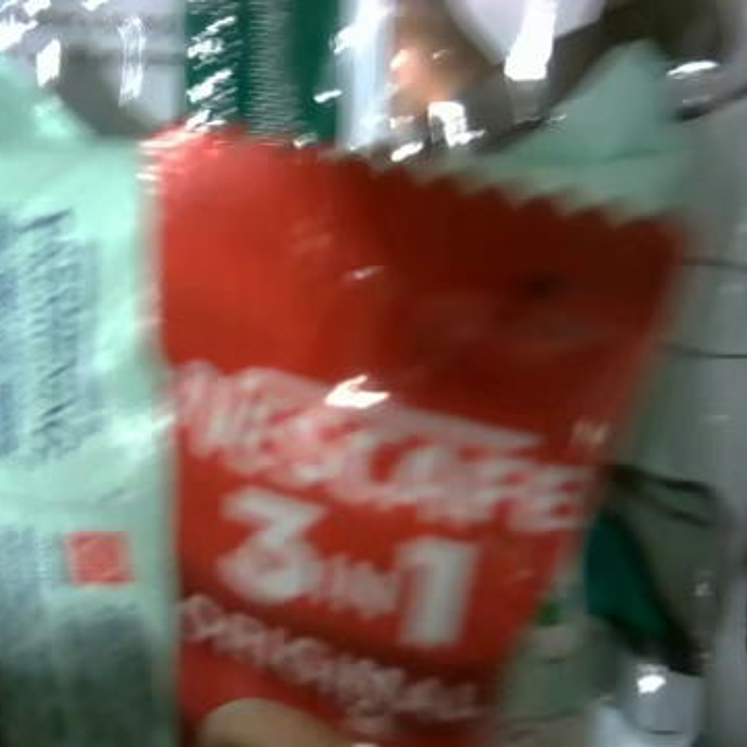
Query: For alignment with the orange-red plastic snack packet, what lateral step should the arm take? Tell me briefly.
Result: 3 millimeters left, more or less.
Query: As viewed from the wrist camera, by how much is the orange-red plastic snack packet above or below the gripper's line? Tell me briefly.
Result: Around 52 millimeters up, I think.
